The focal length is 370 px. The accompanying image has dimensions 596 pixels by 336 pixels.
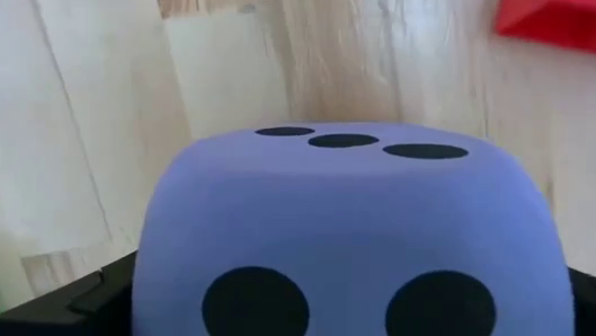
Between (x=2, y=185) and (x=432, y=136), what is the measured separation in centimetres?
16.5

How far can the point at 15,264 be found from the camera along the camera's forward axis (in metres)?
0.15

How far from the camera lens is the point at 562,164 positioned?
0.14m

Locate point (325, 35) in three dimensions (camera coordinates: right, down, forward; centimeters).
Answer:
(1.0, -4.7, 13.0)

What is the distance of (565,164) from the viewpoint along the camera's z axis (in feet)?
0.44

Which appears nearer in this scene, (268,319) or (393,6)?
(268,319)

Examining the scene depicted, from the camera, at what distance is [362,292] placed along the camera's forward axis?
57 millimetres

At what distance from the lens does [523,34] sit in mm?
121

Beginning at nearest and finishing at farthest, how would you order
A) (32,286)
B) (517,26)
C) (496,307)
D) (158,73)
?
1. (496,307)
2. (517,26)
3. (158,73)
4. (32,286)

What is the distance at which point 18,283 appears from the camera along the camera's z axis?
0.16 m

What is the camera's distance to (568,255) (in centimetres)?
14.2

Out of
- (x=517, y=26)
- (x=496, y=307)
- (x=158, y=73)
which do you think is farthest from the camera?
(x=158, y=73)

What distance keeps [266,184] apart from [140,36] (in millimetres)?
103

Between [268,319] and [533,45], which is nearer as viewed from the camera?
[268,319]

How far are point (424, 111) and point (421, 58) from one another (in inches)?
0.73

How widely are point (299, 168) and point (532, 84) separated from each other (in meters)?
0.11

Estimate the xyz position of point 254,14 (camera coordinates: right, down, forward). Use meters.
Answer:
(-0.015, -0.054, 0.130)

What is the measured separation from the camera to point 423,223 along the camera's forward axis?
0.186 ft

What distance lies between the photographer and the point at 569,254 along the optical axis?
0.465 feet

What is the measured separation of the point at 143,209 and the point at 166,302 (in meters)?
0.10

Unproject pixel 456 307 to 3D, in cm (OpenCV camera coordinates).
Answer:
(2.5, 2.2, 5.6)

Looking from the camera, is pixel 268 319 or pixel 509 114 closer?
pixel 268 319

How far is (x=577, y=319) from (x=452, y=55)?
9.3cm
